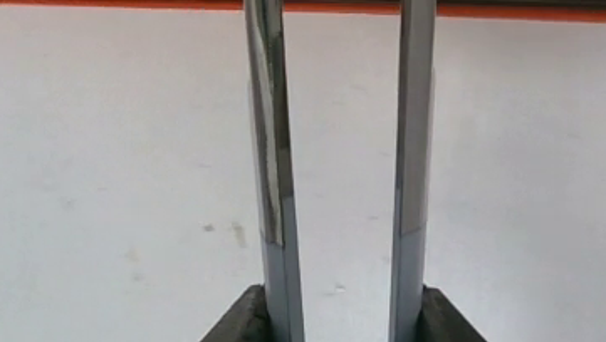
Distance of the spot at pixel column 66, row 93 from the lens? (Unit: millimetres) Approximately 351 millimeters.
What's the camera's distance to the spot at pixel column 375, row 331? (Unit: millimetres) Approximately 370 millimeters.
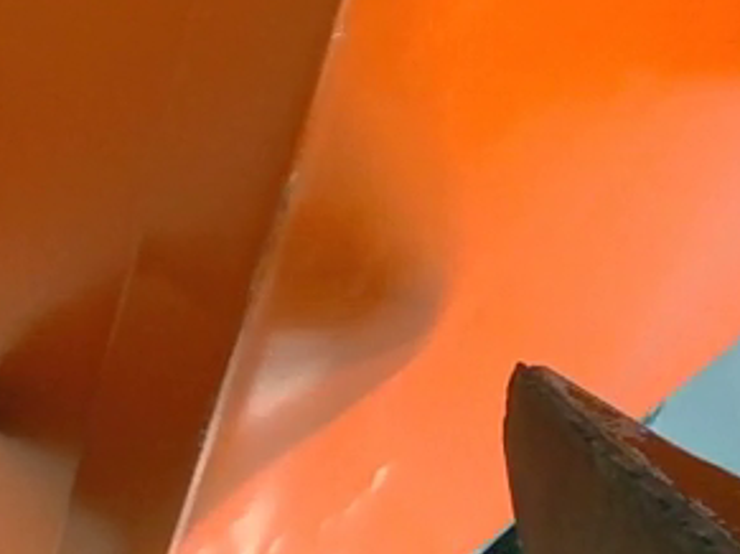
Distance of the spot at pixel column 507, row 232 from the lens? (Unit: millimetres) Approximately 161 millimeters.
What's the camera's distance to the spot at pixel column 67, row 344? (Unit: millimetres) Approximately 133 millimeters.
